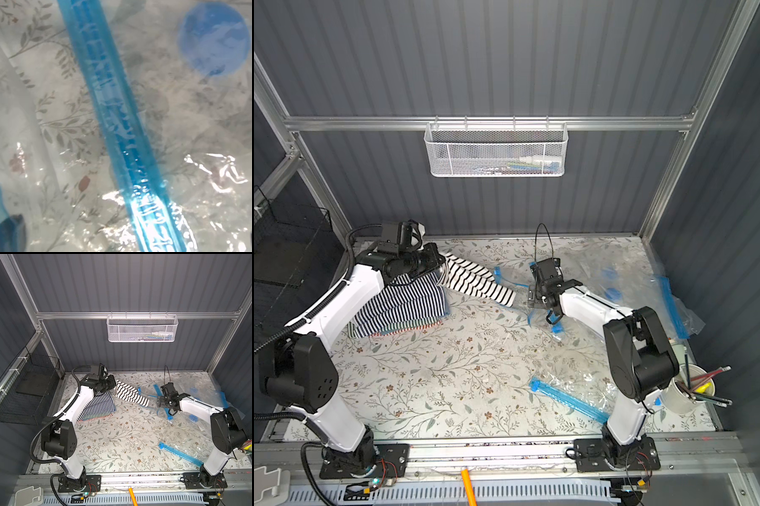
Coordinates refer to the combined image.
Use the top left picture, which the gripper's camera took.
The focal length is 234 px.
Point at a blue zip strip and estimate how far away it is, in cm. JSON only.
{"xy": [104, 87], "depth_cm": 17.4}
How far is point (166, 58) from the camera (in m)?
0.178
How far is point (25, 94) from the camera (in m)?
0.171
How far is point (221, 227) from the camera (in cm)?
16.0
